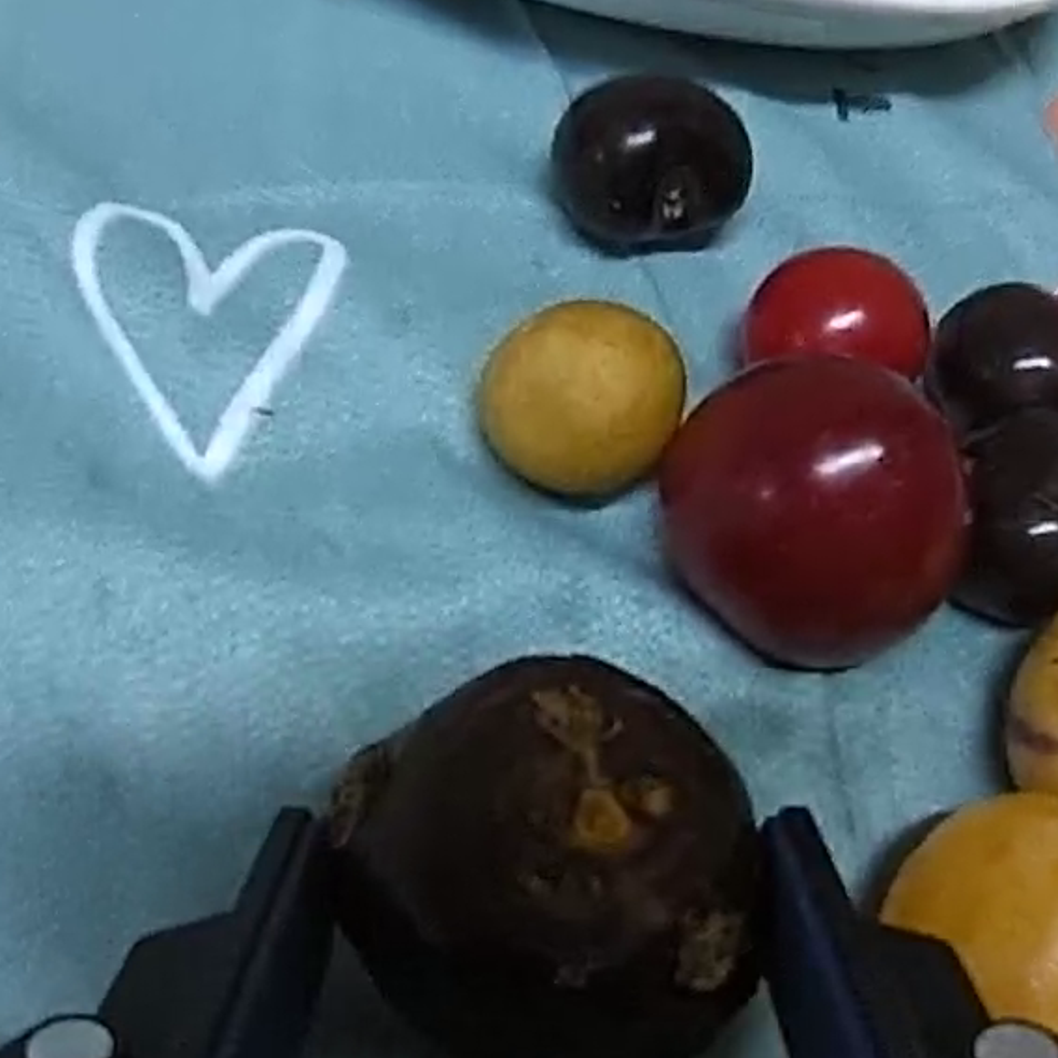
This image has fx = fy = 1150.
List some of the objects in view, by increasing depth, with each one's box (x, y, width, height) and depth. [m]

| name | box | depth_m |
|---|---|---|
| small yellow-brown fruit | [478, 300, 209, 200] | 0.147 |
| red cherry tomato | [739, 246, 192, 133] | 0.163 |

